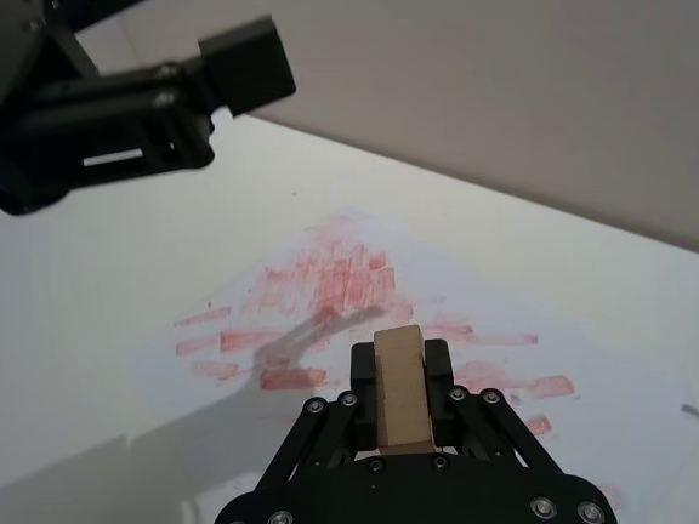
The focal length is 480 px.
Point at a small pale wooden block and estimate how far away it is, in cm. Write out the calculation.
Location: (403, 388)
Endpoints: (377, 393), (425, 388)
Span in the image = sqrt((425 - 377)^2 + (393 - 388)^2) = 48 px
Real span: about 1.6 cm
Distance = focal length * real span / span in the image = 480 * 1.6 / 48 = 16.0 cm
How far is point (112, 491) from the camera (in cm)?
26.2
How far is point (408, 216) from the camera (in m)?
0.389
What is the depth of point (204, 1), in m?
0.548
